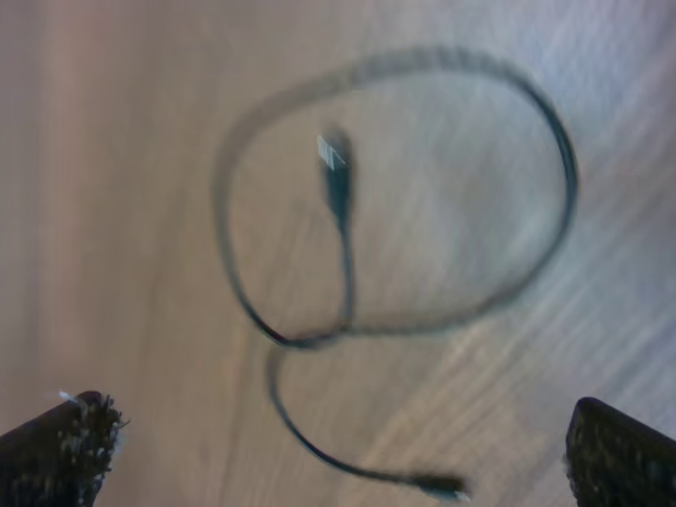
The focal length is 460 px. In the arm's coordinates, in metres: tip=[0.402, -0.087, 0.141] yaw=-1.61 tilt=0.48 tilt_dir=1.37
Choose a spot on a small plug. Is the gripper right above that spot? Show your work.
Small plug: at (444, 486)
Going straight down, the gripper lands at: (492, 228)
Offset right in the image: about -0.010 m
Offset up in the image: about -0.169 m
Image right, in the arm's axes = (cos(yaw), sin(yaw)) = (cos(-1.61), sin(-1.61)) = (-0.039, -0.999)
Image up, in the arm's axes = (-sin(yaw), cos(yaw)) = (0.999, -0.039)
Move = offset right * image right + offset up * image up = -0.010 * (-0.039, -0.999) + (-0.169) * (0.999, -0.039) = (-0.168, 0.017) m
Target = tip + move = (0.402, -0.087) + (-0.168, 0.017) = (0.234, -0.070) m
Distance to move = sqrt((-0.168)^2 + 0.017^2) = 0.169 m
Lined up (within 0.02 m)? 0.169 >= 0.02, so no
